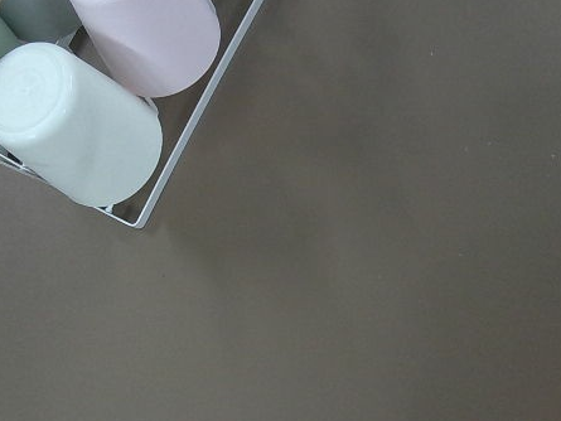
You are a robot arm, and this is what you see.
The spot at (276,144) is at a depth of 43 centimeters.
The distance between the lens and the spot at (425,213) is 41 centimeters.
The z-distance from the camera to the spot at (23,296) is 43 centimeters.
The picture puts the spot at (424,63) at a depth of 43 centimeters.
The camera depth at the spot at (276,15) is 44 centimeters.
